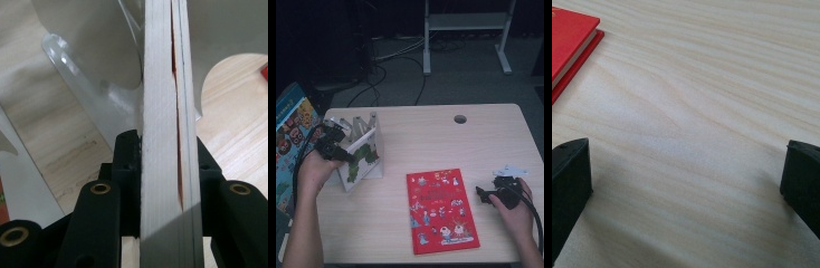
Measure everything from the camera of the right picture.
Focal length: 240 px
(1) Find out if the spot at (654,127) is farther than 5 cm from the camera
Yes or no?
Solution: yes
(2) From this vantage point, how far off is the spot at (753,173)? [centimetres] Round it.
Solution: 11 cm
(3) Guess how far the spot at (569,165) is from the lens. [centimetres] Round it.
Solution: 7 cm
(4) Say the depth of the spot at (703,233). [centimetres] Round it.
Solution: 9 cm
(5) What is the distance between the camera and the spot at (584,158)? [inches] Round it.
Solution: 3 in
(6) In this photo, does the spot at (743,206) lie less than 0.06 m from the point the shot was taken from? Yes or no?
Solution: no
